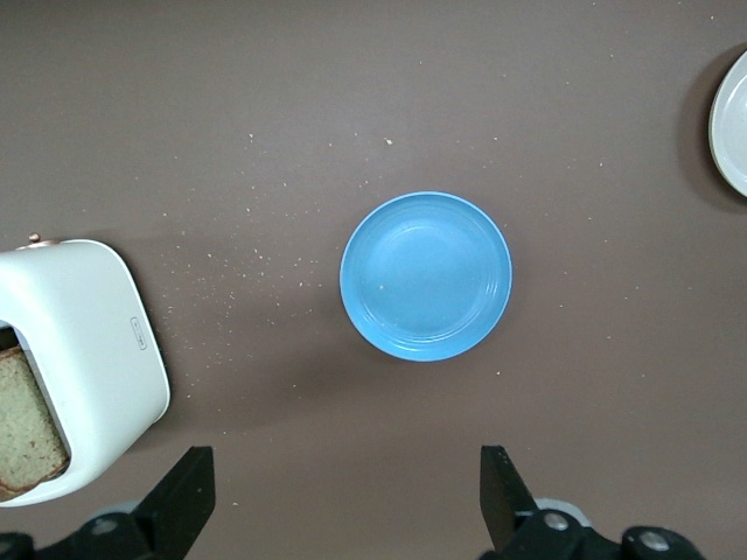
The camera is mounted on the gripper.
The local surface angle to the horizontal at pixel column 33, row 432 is 89 deg.
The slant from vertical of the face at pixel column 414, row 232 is 87 deg.
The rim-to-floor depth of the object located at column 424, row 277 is 16 millimetres.
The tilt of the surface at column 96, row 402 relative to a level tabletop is 80 deg.
